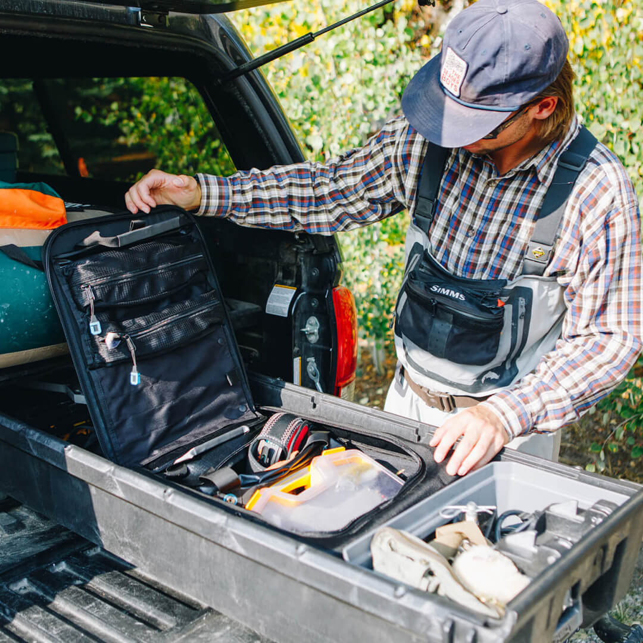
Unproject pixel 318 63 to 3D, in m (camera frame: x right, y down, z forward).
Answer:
(-0.01, -1.43, 3.95)

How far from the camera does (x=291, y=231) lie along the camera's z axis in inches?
92.3

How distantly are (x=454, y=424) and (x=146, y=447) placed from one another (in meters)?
0.79

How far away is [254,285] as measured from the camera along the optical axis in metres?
2.48

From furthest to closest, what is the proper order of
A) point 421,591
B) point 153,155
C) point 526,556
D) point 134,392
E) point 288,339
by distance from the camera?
point 153,155
point 288,339
point 134,392
point 526,556
point 421,591

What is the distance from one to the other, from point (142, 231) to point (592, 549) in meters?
1.37

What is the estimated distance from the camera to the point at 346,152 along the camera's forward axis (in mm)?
2332

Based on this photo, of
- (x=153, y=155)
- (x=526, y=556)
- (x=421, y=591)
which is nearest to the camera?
(x=421, y=591)

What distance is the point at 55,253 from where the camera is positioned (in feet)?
6.00

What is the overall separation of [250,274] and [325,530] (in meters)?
1.16

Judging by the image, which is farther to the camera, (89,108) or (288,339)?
(89,108)

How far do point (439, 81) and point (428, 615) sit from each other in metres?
1.38

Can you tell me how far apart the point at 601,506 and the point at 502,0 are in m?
1.25

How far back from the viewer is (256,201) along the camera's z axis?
7.32ft

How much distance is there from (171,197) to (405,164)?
713mm

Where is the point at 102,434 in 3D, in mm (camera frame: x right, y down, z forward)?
(-553, 284, 1803)

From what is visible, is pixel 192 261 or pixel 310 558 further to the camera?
pixel 192 261

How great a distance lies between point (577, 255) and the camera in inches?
72.1

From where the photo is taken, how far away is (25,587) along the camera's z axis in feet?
5.22

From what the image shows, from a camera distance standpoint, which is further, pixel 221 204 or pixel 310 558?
pixel 221 204

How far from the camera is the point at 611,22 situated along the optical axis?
3.27 meters

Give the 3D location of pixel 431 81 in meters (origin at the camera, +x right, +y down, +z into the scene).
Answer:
(0.30, -0.65, 1.92)

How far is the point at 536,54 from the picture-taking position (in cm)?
171
